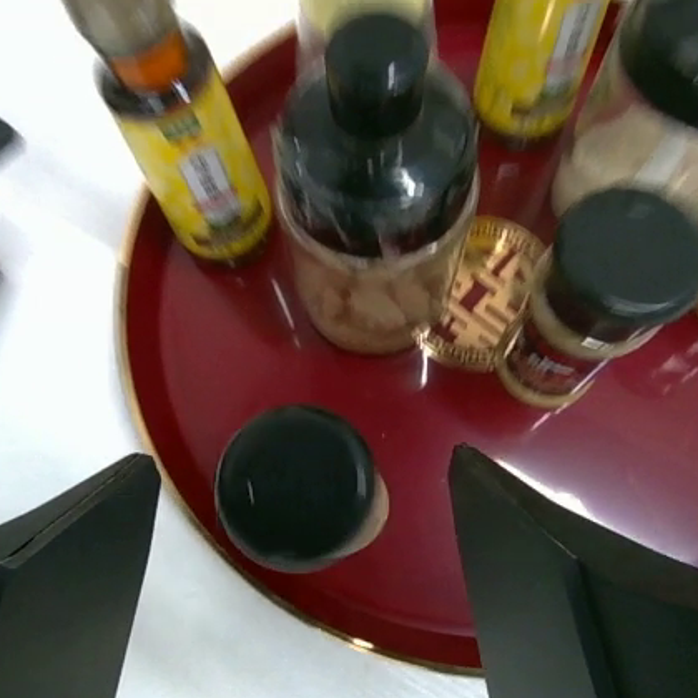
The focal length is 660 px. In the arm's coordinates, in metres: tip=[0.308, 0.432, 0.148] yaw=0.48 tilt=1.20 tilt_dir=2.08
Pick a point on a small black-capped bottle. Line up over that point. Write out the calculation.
Small black-capped bottle: pixel (293, 484)
Going straight down, the gripper lands at: (301, 466)
Gap right in the picture ≈ -0.002 m
Gap up in the picture ≈ -0.004 m
Picture right, in the arm's axes = (cos(yaw), sin(yaw)) = (cos(0.48), sin(0.48)) = (0.887, 0.462)
Picture up, in the arm's axes = (-sin(yaw), cos(yaw)) = (-0.462, 0.887)
Move = gap right × picture right + gap up × picture up = -0.002 × (0.887, 0.462) + (-0.004) × (-0.462, 0.887) = (0.000, -0.004) m
Goal = tip + move = (0.308, 0.432) + (0.000, -0.004) = (0.308, 0.428) m
Length of the move = √(0.000² + (-0.004)²) = 0.004 m
Lined up before moving (within 0.02 m)? 0.004 < 0.02, so yes
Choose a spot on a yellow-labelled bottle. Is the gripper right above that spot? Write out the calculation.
Yellow-labelled bottle: pixel (196, 152)
Going straight down, the gripper lands at: (301, 466)
Gap right in the picture ≈ -0.039 m
Gap up in the picture ≈ 0.113 m
Picture right, in the arm's axes = (cos(yaw), sin(yaw)) = (cos(0.48), sin(0.48)) = (0.887, 0.462)
Picture up, in the arm's axes = (-sin(yaw), cos(yaw)) = (-0.462, 0.887)
Move = gap right × picture right + gap up × picture up = -0.039 × (0.887, 0.462) + 0.113 × (-0.462, 0.887) = (-0.087, 0.082) m
Goal = tip + move = (0.308, 0.432) + (-0.087, 0.082) = (0.221, 0.514) m
Length of the move = √((-0.087)² + 0.082²) = 0.120 m
Lined up (within 0.02 m)? 0.120 ≥ 0.02, so no
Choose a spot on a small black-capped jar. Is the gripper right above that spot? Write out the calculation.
Small black-capped jar: pixel (604, 276)
Going straight down, the gripper lands at: (301, 466)
Gap right in the picture ≈ 0.077 m
Gap up in the picture ≈ 0.048 m
Picture right, in the arm's axes = (cos(yaw), sin(yaw)) = (cos(0.48), sin(0.48)) = (0.887, 0.462)
Picture up, in the arm's axes = (-sin(yaw), cos(yaw)) = (-0.462, 0.887)
Move = gap right × picture right + gap up × picture up = 0.077 × (0.887, 0.462) + 0.048 × (-0.462, 0.887) = (0.046, 0.078) m
Goal = tip + move = (0.308, 0.432) + (0.046, 0.078) = (0.354, 0.510) m
Length of the move = √(0.046² + 0.078²) = 0.091 m
Lined up (within 0.02 m)? 0.091 ≥ 0.02, so no
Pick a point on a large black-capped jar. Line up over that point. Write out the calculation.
Large black-capped jar: pixel (374, 193)
Going straight down, the gripper lands at: (301, 466)
Gap right in the picture ≈ 0.019 m
Gap up in the picture ≈ 0.073 m
Picture right, in the arm's axes = (cos(yaw), sin(yaw)) = (cos(0.48), sin(0.48)) = (0.887, 0.462)
Picture up, in the arm's axes = (-sin(yaw), cos(yaw)) = (-0.462, 0.887)
Move = gap right × picture right + gap up × picture up = 0.019 × (0.887, 0.462) + 0.073 × (-0.462, 0.887) = (-0.017, 0.074) m
Goal = tip + move = (0.308, 0.432) + (-0.017, 0.074) = (0.291, 0.506) m
Length of the move = √((-0.017)² + 0.074²) = 0.076 m
Lined up before moving (within 0.02 m)? 0.076 ≥ 0.02, so no
